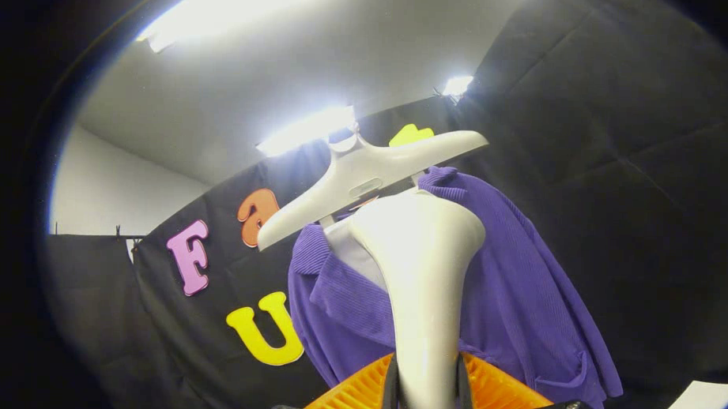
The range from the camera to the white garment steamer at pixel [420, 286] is 0.12m.
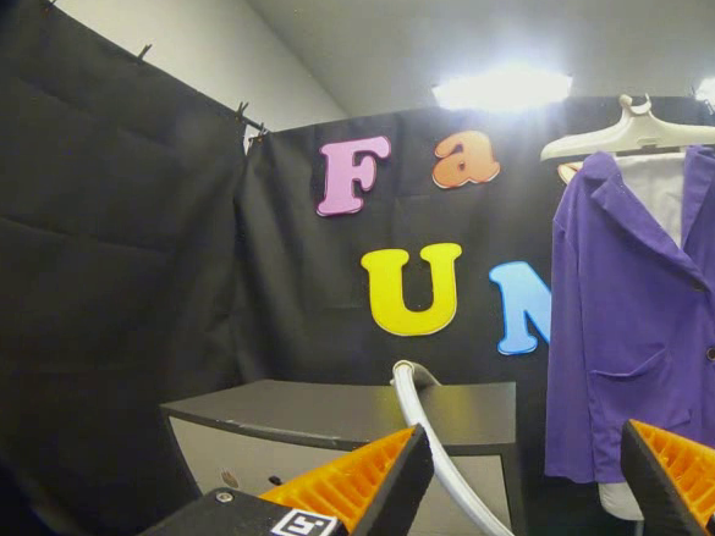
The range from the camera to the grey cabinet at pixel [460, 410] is 0.47m.
